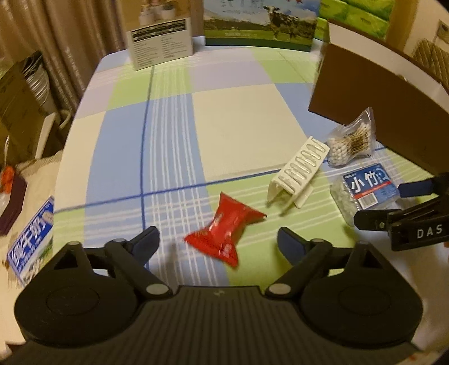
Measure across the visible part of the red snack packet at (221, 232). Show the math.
Real size ≈ 5.6 cm
Opposite edges: (208, 255), (239, 202)
Apparent size = √((239 − 208)² + (255 − 202)²) = 61 px
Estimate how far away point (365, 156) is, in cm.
25.6
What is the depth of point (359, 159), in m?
0.252
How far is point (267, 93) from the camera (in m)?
0.322
